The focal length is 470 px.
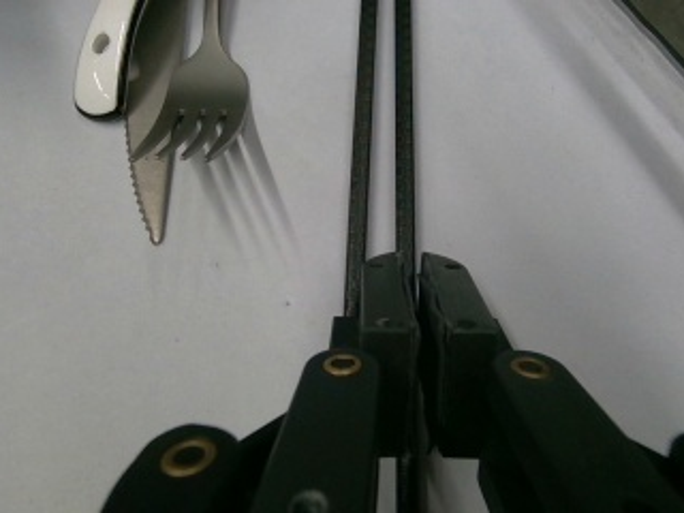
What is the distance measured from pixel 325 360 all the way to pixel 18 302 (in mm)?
97

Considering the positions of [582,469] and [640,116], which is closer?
[582,469]

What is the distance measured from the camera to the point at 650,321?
0.343 ft

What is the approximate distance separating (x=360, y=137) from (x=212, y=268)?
2.14 inches

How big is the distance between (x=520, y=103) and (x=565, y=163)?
2.3cm

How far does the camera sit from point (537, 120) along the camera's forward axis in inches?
5.09

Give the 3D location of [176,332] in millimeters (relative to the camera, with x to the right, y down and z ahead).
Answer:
(-40, 19, 115)

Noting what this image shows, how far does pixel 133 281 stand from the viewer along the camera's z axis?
0.122 metres

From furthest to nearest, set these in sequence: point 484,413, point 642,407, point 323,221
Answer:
1. point 323,221
2. point 642,407
3. point 484,413

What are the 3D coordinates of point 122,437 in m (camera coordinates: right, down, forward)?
(-0.049, 0.041, 0.107)

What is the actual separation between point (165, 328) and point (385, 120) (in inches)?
3.23

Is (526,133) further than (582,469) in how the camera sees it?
Yes

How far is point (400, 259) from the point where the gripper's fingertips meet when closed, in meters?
0.017

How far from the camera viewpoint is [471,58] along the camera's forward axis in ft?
0.461

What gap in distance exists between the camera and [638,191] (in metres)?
0.118

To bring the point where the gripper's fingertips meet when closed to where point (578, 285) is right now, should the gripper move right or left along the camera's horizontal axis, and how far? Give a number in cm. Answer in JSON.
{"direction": "right", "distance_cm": 4.3}

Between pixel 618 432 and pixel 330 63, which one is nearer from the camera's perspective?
pixel 618 432

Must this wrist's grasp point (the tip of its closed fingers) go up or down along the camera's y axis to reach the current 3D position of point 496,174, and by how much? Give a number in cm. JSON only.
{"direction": "up", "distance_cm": 2.9}

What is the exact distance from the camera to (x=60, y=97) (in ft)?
0.490

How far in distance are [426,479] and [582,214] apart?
0.077 metres

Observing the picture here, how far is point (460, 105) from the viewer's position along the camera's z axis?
13.4cm

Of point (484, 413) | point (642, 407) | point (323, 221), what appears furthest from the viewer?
point (323, 221)

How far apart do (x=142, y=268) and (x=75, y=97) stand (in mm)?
60

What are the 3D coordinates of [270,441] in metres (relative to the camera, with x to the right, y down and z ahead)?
(-0.010, 0.025, 0.063)

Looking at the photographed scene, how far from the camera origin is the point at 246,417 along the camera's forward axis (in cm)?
10.6

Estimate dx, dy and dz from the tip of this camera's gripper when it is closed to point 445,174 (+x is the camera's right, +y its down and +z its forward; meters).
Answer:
(0.014, -0.029, 0.014)

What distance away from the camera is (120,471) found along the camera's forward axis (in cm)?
10.4
